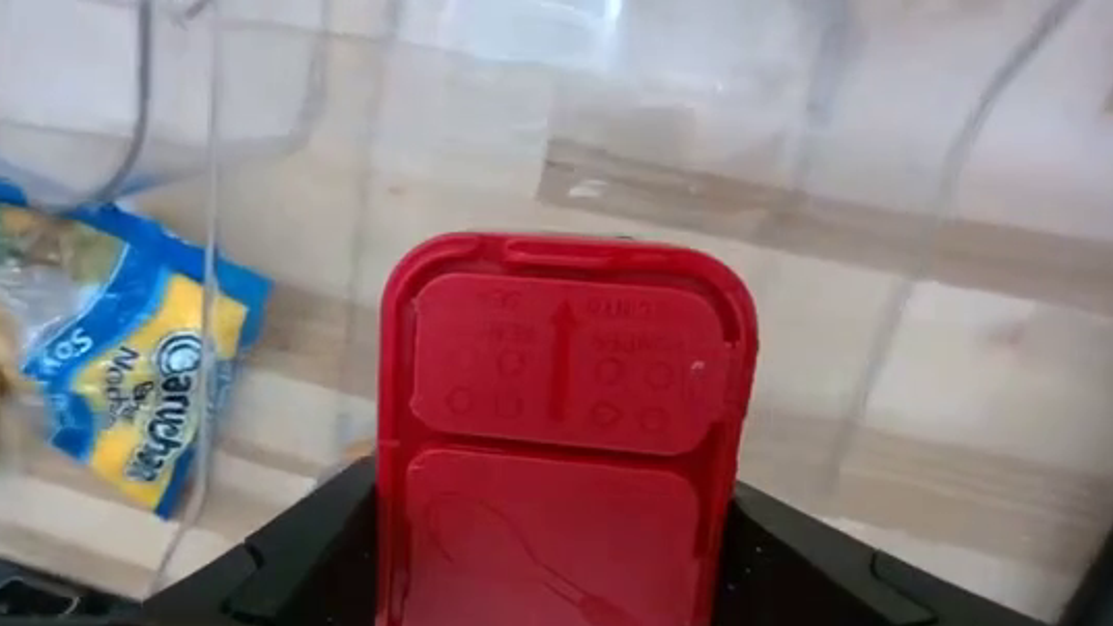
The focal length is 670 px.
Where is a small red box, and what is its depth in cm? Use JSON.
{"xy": [564, 376], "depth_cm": 8.6}
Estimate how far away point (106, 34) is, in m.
0.252
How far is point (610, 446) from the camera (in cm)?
8.7
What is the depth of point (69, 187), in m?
0.275
